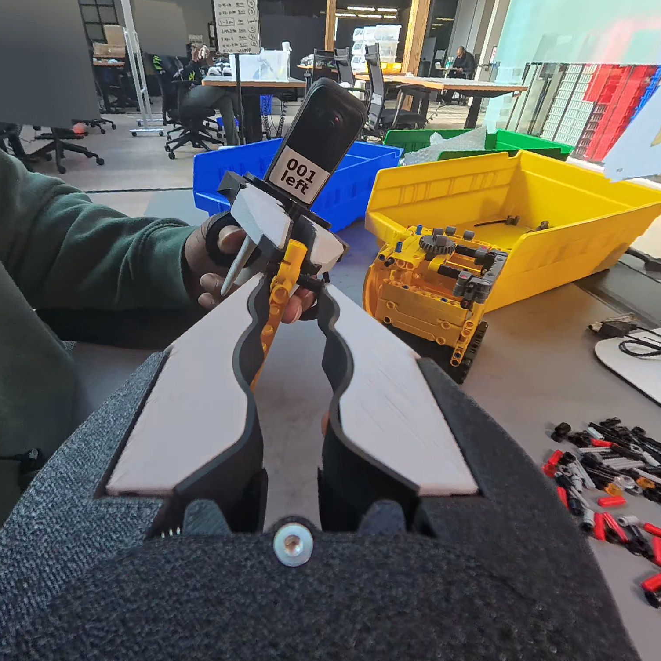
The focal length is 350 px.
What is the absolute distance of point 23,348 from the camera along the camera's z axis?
0.744 feet

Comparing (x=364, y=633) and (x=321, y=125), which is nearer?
(x=364, y=633)

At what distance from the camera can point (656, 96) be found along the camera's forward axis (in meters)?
0.310

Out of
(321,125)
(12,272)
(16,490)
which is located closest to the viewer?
(16,490)

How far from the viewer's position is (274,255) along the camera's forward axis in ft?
0.462

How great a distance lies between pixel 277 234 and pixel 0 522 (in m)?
0.210

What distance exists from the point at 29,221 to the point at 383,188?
1.313 ft

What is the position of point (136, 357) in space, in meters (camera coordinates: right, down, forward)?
(-0.180, 0.023, 0.311)

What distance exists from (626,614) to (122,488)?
0.853ft

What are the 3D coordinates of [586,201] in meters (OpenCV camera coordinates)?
(0.351, -0.182, 0.523)

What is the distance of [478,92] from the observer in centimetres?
294.9

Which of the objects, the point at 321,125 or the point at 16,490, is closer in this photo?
the point at 16,490

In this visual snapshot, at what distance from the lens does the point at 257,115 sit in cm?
273.6

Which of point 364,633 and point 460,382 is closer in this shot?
point 364,633

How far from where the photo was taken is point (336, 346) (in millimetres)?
103

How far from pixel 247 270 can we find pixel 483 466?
0.209m

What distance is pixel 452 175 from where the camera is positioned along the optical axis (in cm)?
52.6

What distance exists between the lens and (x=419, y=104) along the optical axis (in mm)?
3601

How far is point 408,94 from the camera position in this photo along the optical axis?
3357 mm

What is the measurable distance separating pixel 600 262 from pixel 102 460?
22.62 inches

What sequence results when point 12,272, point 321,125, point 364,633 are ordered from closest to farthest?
point 364,633, point 321,125, point 12,272

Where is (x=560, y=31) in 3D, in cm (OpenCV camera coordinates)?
(261.8, -347.5, 421.5)

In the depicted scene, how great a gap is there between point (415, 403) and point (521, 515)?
0.027m
